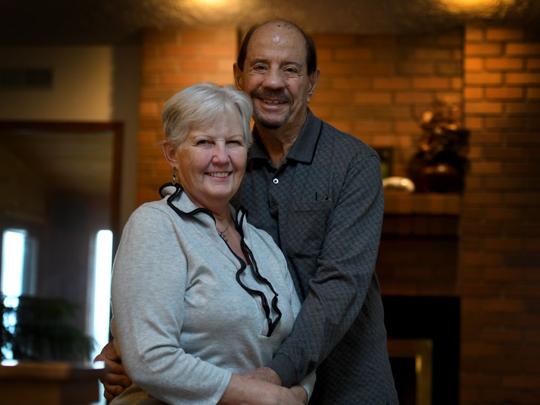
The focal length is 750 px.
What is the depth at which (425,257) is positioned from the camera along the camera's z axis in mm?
4703

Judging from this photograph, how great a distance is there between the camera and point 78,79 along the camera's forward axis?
5187 millimetres

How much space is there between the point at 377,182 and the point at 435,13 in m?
2.89

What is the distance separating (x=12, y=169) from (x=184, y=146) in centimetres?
598

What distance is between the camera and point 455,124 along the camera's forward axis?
4.52 m

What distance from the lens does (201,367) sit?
4.80ft

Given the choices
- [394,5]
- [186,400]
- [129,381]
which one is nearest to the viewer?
[186,400]

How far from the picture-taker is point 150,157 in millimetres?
4771

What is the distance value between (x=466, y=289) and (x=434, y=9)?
1683mm

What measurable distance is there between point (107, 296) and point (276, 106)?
214 inches

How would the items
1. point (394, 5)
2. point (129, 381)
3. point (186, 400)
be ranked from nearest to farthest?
point (186, 400), point (129, 381), point (394, 5)

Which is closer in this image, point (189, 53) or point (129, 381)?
point (129, 381)

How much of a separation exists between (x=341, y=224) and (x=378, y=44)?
332cm

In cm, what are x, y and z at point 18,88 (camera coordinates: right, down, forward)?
(-174, -79, 523)

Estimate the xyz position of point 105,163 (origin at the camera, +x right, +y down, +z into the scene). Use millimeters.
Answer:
(-1638, -384, 7486)

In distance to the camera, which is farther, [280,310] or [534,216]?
[534,216]

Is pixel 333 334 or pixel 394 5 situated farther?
pixel 394 5

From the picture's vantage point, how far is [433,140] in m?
4.53

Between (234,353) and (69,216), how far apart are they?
643cm

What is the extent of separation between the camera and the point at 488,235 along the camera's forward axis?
15.1 feet

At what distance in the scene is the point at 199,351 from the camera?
152 centimetres

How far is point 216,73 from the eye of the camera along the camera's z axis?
4745mm

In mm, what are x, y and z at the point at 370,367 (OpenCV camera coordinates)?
(251, 413, 1894)
